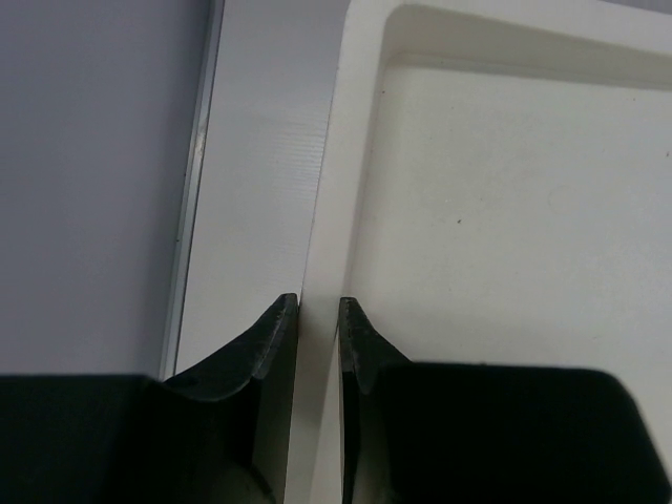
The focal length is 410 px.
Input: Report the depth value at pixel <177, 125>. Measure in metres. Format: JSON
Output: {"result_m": 0.43}
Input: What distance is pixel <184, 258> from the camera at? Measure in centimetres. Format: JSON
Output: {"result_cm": 44}
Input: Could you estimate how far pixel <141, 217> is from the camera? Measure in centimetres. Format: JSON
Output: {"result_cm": 40}
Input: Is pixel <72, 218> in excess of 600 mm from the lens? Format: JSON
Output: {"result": false}
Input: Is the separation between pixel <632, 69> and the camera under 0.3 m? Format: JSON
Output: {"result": true}
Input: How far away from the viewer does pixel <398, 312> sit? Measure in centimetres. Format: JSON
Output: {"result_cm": 17}
